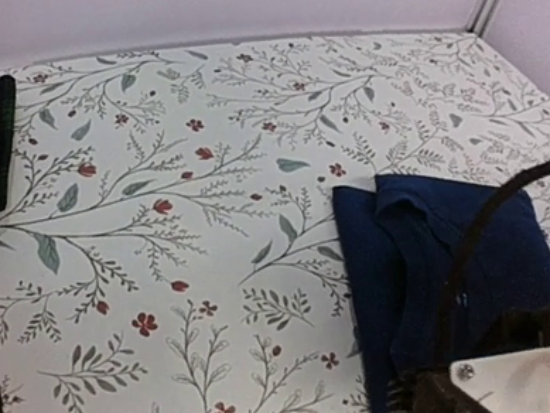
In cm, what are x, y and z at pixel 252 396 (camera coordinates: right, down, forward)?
(-1.2, 12.3, 29.6)

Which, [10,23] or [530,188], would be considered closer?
[10,23]

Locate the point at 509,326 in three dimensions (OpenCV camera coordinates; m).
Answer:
(0.133, 0.068, 0.246)

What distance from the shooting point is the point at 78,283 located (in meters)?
0.314

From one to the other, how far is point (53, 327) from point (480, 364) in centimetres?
25.3

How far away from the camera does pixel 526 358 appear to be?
7.64 inches

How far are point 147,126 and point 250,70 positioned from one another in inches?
6.30

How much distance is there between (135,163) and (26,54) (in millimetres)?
210

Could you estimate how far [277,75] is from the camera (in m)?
0.543

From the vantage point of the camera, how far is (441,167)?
0.501 m

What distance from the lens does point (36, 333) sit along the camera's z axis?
0.282 m

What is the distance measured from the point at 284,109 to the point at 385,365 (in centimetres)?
28.7

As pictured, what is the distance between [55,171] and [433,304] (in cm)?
31.9

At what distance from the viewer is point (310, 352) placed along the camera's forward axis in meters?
0.326

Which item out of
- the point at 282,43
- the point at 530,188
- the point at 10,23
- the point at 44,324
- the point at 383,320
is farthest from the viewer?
the point at 282,43

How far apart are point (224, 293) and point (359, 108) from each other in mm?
293

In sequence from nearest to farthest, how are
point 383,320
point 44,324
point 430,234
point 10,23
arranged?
1. point 44,324
2. point 383,320
3. point 430,234
4. point 10,23

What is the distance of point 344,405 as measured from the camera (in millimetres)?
306

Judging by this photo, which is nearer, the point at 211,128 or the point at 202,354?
the point at 202,354

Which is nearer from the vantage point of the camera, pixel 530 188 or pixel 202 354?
pixel 202 354

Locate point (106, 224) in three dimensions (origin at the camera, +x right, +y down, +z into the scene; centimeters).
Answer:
(-12.8, 1.5, 35.3)

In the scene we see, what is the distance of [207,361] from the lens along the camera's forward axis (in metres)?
0.304

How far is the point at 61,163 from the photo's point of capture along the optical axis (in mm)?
380
